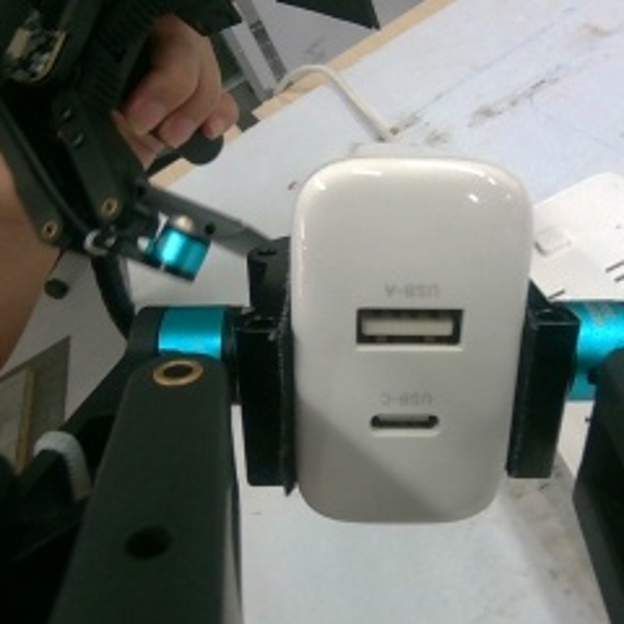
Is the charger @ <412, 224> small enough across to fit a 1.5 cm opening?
No
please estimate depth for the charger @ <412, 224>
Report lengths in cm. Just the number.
8.1
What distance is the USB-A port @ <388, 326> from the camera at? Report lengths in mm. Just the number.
86
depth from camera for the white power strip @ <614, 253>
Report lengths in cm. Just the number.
22.5
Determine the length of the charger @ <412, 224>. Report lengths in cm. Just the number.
6.0
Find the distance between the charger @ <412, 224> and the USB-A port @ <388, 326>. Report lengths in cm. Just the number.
1.6
